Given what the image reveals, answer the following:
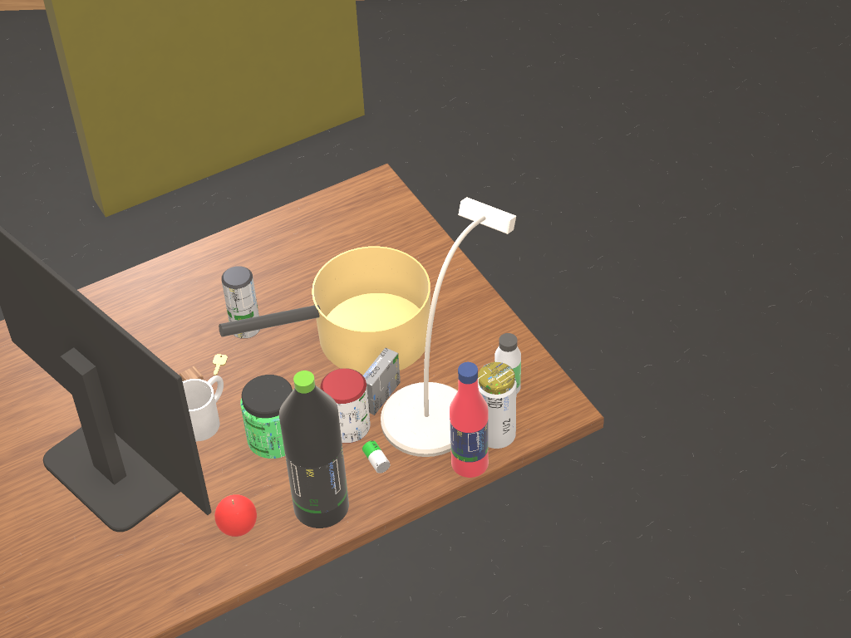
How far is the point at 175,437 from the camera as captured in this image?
2.31 metres

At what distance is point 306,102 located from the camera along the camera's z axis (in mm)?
4500

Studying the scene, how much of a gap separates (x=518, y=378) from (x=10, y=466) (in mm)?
844

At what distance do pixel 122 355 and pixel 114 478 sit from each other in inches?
14.25

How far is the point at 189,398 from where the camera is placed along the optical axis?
267.0 centimetres

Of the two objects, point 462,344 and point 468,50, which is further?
point 468,50

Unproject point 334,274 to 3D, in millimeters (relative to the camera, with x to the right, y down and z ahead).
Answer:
(-158, -77, 2792)

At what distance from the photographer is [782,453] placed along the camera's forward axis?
12.387ft

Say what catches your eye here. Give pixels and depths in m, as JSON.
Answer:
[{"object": "monitor", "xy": [103, 397], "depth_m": 2.451}, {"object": "jar", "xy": [499, 402], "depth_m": 2.530}]

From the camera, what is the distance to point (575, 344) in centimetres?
402.9

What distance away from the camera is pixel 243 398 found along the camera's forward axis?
100.74 inches

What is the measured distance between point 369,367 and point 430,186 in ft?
6.06

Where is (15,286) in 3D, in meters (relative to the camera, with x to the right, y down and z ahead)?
(-0.630, -0.050, 2.477)

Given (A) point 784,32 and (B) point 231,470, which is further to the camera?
(A) point 784,32

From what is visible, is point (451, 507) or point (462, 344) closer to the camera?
point (462, 344)

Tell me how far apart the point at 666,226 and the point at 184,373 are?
1.93 metres

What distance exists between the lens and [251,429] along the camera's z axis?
257.8 centimetres

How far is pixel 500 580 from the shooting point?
11.699 feet
